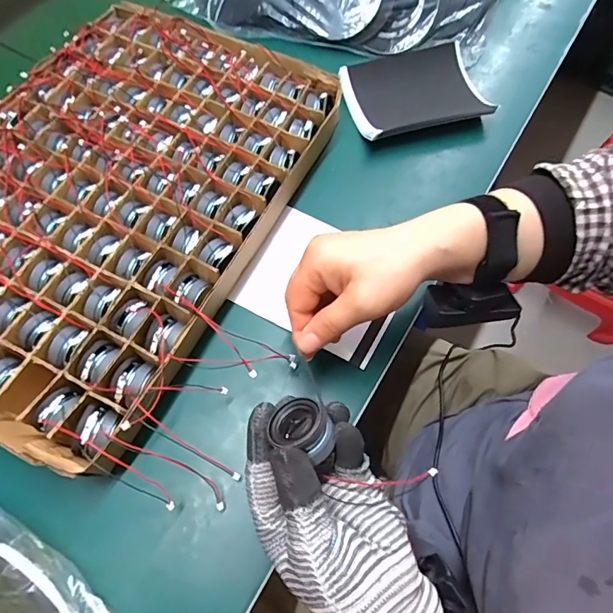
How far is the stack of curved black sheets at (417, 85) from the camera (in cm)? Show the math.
Edge pixels: (338, 73), (496, 108)
Actual span ≈ 17.8 cm
Span in the image = √((496 − 338)² + (108 − 73)²) = 162 px
Focal length ≈ 440 px
Distance from the camera = focal length × actual span / span in the image = 440 × 17.8 / 162 = 48.3 cm
